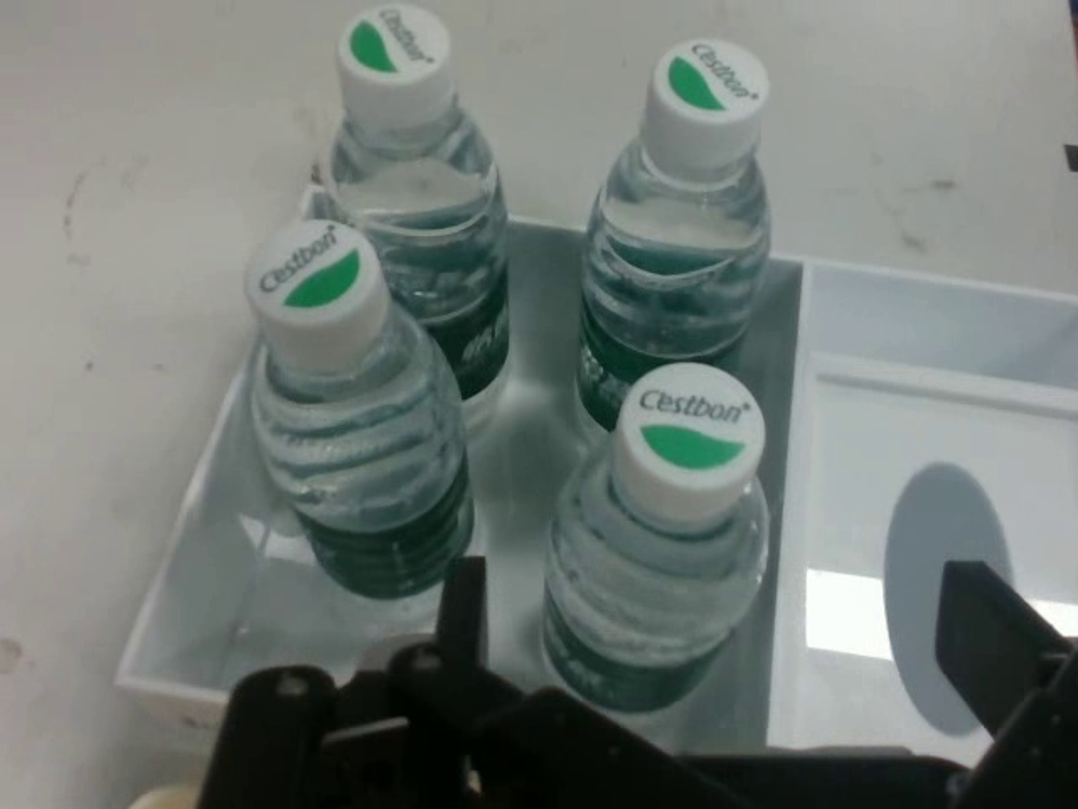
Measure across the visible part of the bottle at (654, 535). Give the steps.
True span: about 5.7 cm
Edge pixels: (571, 481), (751, 599)
Span in pixels = sqrt((751 - 571)^2 + (599 - 481)^2) = 215 px
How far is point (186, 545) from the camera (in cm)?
33.2
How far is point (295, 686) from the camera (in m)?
0.12
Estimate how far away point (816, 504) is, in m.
0.34
